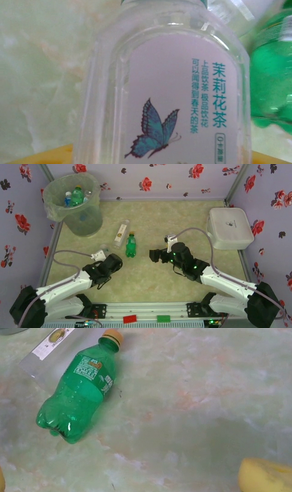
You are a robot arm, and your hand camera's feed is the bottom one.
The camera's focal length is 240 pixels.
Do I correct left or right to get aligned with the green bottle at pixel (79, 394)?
Left, as far as I can tell.
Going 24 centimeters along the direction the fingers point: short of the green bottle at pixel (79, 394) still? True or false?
False
